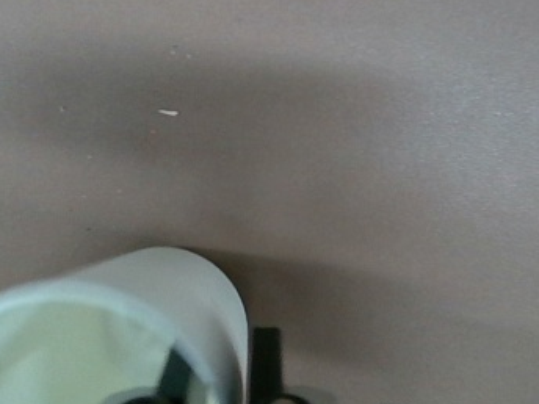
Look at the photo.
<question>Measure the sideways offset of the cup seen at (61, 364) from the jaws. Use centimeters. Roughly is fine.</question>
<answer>Roughly 5 centimeters to the left for the cup seen at (61, 364).</answer>
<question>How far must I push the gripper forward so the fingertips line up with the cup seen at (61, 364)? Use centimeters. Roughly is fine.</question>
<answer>Approx. 1 centimeter.</answer>
